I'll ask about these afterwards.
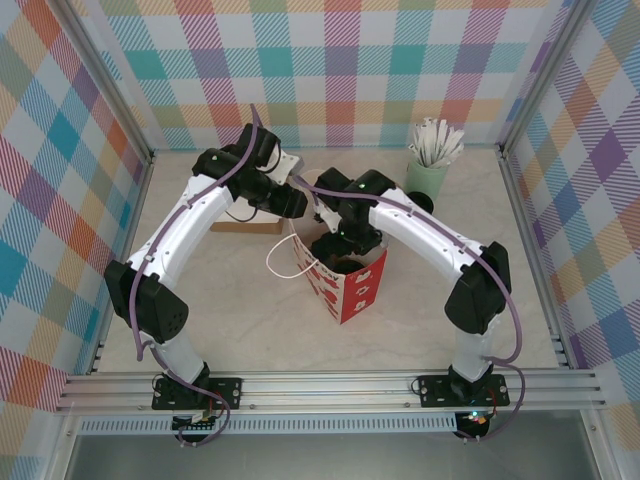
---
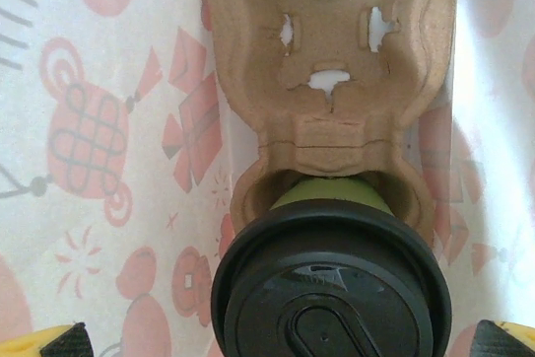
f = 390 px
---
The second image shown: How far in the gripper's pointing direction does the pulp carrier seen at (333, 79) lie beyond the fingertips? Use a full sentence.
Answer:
Along where the gripper points, the separation between its tips and the pulp carrier seen at (333, 79) is 15.9 cm.
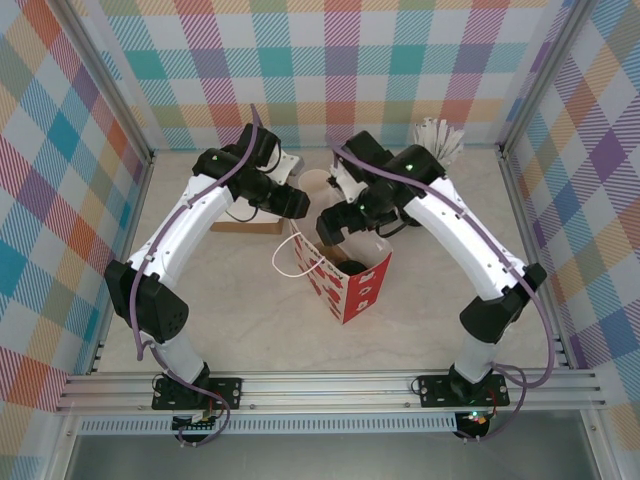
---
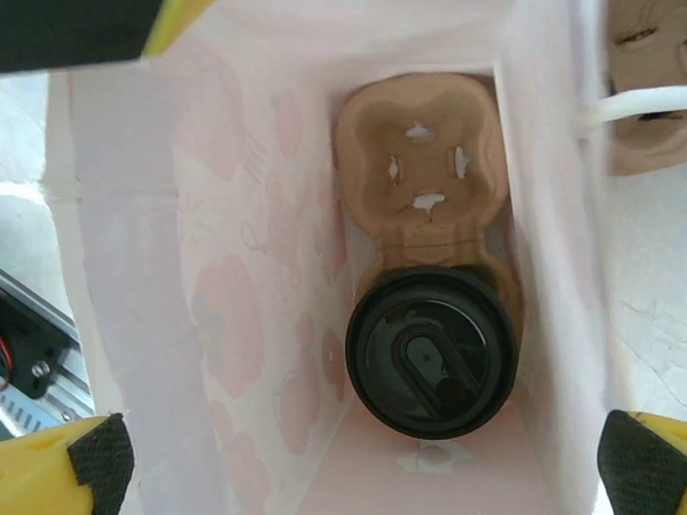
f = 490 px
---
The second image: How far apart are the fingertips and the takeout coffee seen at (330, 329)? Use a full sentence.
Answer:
The Euclidean distance from the gripper fingertips to the takeout coffee seen at (330, 329) is 4.2 cm.
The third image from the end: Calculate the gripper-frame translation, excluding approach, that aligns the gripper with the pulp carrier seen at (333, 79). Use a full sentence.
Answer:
You point straight at the pulp carrier seen at (333, 79) after moving 3.1 cm right and 3.6 cm up.
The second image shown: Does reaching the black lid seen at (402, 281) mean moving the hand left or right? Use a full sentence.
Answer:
Compared with the jaws, the black lid seen at (402, 281) is off to the right.
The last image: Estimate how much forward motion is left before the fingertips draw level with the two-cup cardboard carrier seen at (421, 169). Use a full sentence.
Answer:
The gripper's remaining advance to be level with the two-cup cardboard carrier seen at (421, 169) is 27.1 cm.
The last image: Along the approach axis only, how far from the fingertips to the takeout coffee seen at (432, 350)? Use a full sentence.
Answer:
The remaining forward travel before the fingers are even with the takeout coffee seen at (432, 350) is 12.6 cm.
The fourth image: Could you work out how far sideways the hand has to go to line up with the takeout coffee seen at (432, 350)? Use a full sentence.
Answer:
The lateral offset of the takeout coffee seen at (432, 350) from the gripper fingertips is 3.6 cm right.
